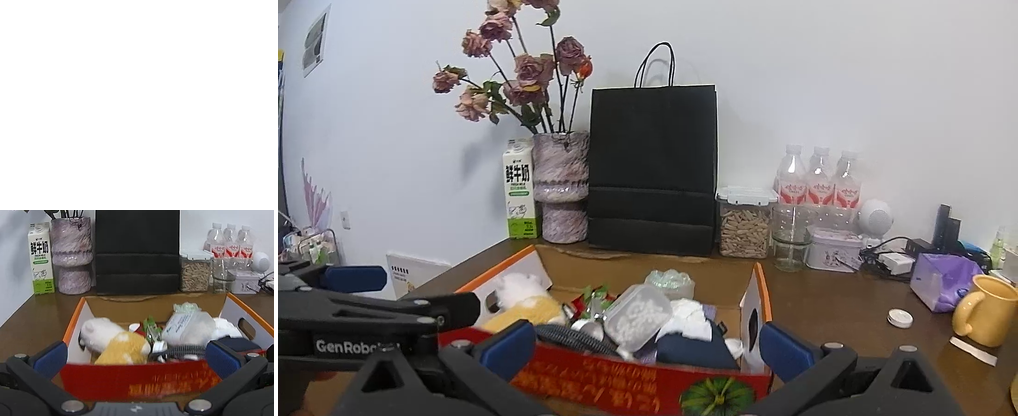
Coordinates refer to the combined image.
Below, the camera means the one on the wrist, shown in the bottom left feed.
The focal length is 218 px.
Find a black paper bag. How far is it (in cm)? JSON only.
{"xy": [137, 242], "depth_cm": 64.4}
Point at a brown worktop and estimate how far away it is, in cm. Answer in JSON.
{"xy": [28, 324], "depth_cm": 48.7}
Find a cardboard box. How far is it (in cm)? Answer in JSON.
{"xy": [136, 378], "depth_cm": 25.4}
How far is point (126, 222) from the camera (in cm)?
62.7
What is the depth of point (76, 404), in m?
0.061
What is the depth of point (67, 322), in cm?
50.0
